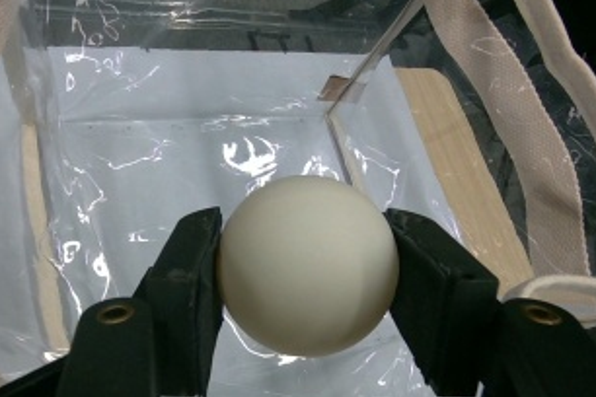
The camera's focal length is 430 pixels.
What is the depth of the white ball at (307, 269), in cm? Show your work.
True size: about 3.7 cm
Edge pixels: (307, 178), (307, 355)
Size in pixels = 355 - 178 = 177 px
Depth = focal length * true size / size in pixels = 430 * 3.7 / 177 = 9.0 cm
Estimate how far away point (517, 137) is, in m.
0.21
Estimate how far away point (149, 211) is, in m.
0.30
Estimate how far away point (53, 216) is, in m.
0.28
